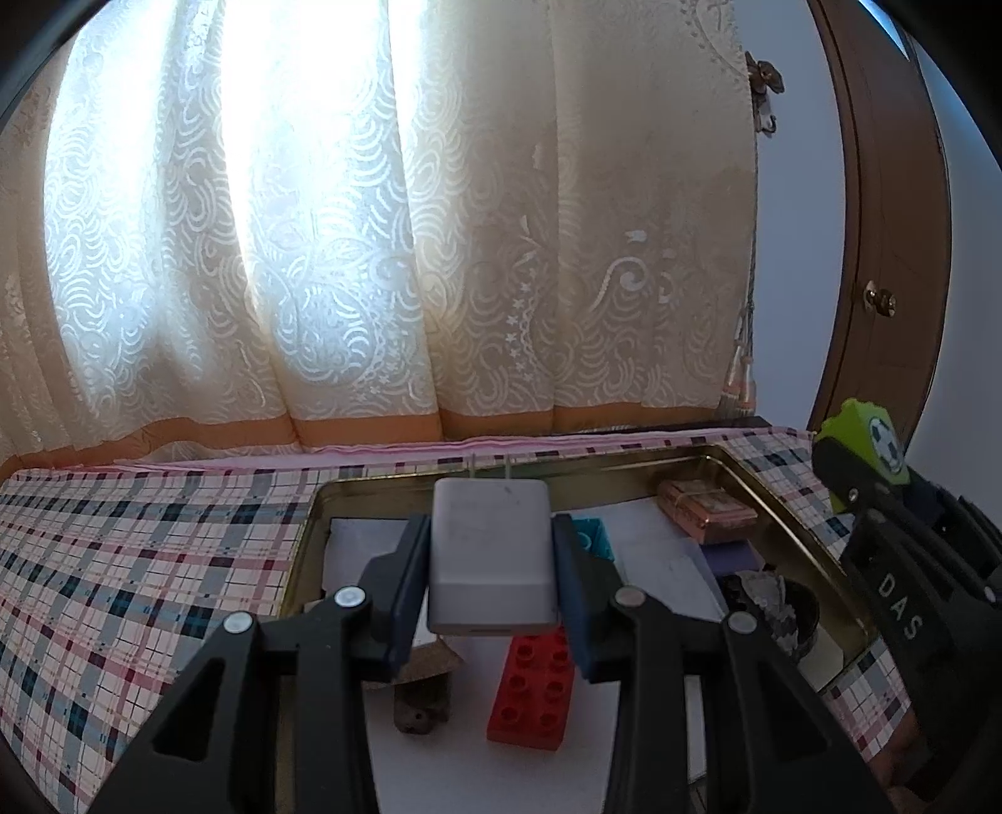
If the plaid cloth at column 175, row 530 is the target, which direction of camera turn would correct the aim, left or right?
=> left
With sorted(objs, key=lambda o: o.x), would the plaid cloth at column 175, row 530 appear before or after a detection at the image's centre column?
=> before
